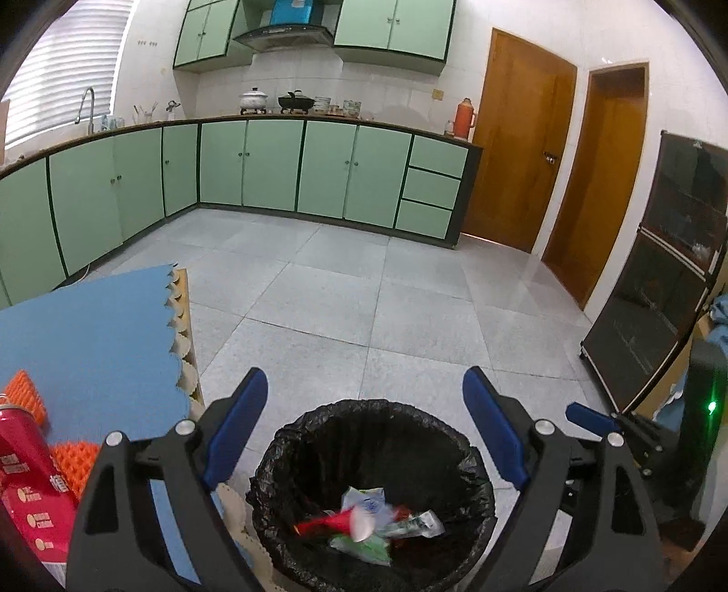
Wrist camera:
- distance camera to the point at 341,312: 1.10 meters
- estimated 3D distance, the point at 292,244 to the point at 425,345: 0.96 meters
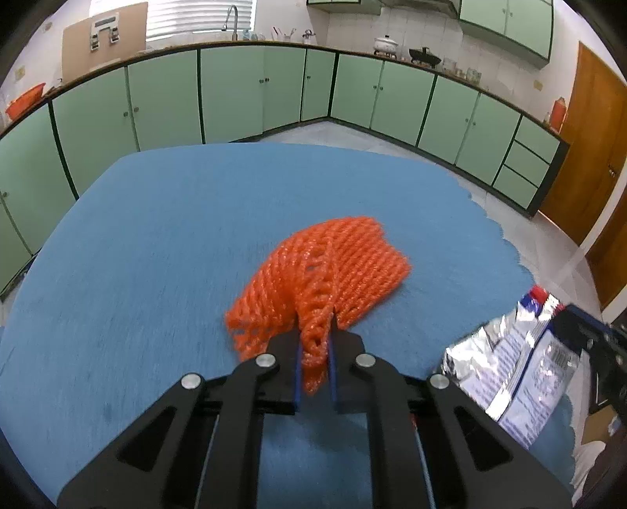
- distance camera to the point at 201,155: 0.27 meters
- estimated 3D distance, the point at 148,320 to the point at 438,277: 0.21 meters
